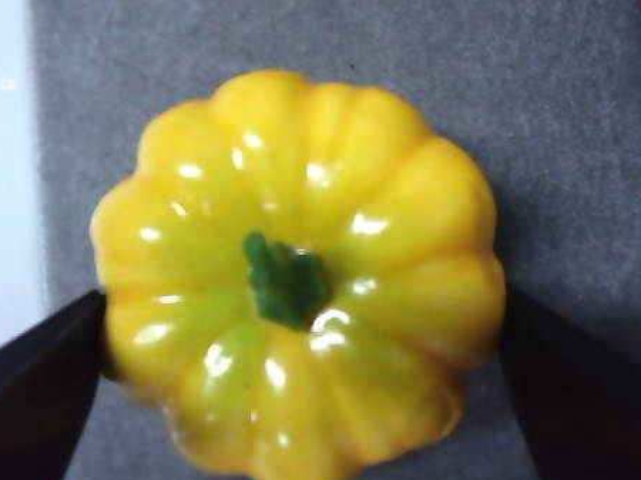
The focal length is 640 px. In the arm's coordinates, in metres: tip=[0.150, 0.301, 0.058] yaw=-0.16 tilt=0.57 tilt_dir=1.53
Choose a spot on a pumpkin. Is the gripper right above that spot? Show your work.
Pumpkin: pixel (296, 279)
Spot straight below the gripper: (304, 310)
Offset right in the image ~ 0.000 m
Offset up in the image ~ 0.005 m
Image right, in the arm's axes = (cos(yaw), sin(yaw)) = (cos(-0.16), sin(-0.16)) = (0.987, -0.159)
Image up, in the arm's axes = (-sin(yaw), cos(yaw)) = (0.159, 0.987)
Move = offset right * image right + offset up * image up = 0.000 * (0.987, -0.159) + 0.005 * (0.159, 0.987) = (0.001, 0.005) m
Target = tip + move = (0.150, 0.301) + (0.001, 0.005) = (0.151, 0.306) m
Distance to move = sqrt(0.001**2 + 0.005**2) = 0.005 m
Lined up (within 0.02 m)? 0.005 < 0.02, so yes
